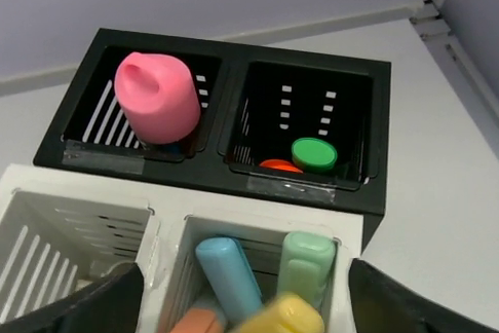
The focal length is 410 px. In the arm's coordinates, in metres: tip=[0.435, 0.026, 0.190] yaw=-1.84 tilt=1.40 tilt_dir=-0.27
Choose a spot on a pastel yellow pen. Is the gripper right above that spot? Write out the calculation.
Pastel yellow pen: pixel (278, 332)
Where the gripper would land: (250, 313)
Gap right in the image ≈ 0.013 m
Gap up in the image ≈ -0.012 m
Image right, in the arm's axes = (cos(yaw), sin(yaw)) = (cos(-1.84), sin(-1.84)) = (-0.266, -0.964)
Image up, in the arm's axes = (-sin(yaw), cos(yaw)) = (0.964, -0.266)
Move = gap right × image right + gap up × image up = 0.013 × (-0.266, -0.964) + (-0.012) × (0.964, -0.266) = (-0.015, -0.009) m
Target = tip + move = (0.435, 0.026) + (-0.015, -0.009) = (0.420, 0.017) m
Distance to move = √((-0.015)² + (-0.009)²) = 0.017 m
Lined up (within 0.02 m)? 0.017 < 0.02, so yes
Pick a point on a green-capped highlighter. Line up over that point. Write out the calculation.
Green-capped highlighter: pixel (308, 253)
Where the gripper would land: (250, 313)
Gap right in the image ≈ 0.028 m
Gap up in the image ≈ 0.023 m
Image right, in the arm's axes = (cos(yaw), sin(yaw)) = (cos(-1.84), sin(-1.84)) = (-0.266, -0.964)
Image up, in the arm's axes = (-sin(yaw), cos(yaw)) = (0.964, -0.266)
Move = gap right × image right + gap up × image up = 0.028 × (-0.266, -0.964) + 0.023 × (0.964, -0.266) = (0.015, -0.033) m
Target = tip + move = (0.435, 0.026) + (0.015, -0.033) = (0.450, -0.007) m
Distance to move = √(0.015² + (-0.033)²) = 0.036 m
Lined up before the move (within 0.02 m)? 0.036 ≥ 0.02, so no
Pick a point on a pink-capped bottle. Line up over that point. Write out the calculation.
Pink-capped bottle: pixel (155, 87)
Where the gripper would land: (250, 313)
Gap right in the image ≈ -0.049 m
Gap up in the image ≈ 0.110 m
Image right, in the arm's axes = (cos(yaw), sin(yaw)) = (cos(-1.84), sin(-1.84)) = (-0.266, -0.964)
Image up, in the arm's axes = (-sin(yaw), cos(yaw)) = (0.964, -0.266)
Move = gap right × image right + gap up × image up = -0.049 × (-0.266, -0.964) + 0.110 × (0.964, -0.266) = (0.119, 0.018) m
Target = tip + move = (0.435, 0.026) + (0.119, 0.018) = (0.554, 0.044) m
Distance to move = √(0.119² + 0.018²) = 0.120 m
Lined up before the move (within 0.02 m)? 0.120 ≥ 0.02, so no
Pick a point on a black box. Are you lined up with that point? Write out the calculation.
Black box: pixel (267, 98)
Where the gripper would land: (250, 313)
Gap right in the image ≈ 0.011 m
Gap up in the image ≈ 0.147 m
Image right, in the arm's axes = (cos(yaw), sin(yaw)) = (cos(-1.84), sin(-1.84)) = (-0.266, -0.964)
Image up, in the arm's axes = (-sin(yaw), cos(yaw)) = (0.964, -0.266)
Move = gap right × image right + gap up × image up = 0.011 × (-0.266, -0.964) + 0.147 × (0.964, -0.266) = (0.139, -0.050) m
Target = tip + move = (0.435, 0.026) + (0.139, -0.050) = (0.574, -0.024) m
Distance to move = √(0.139² + (-0.050)²) = 0.148 m
Lined up (within 0.02 m)? 0.148 ≥ 0.02, so no
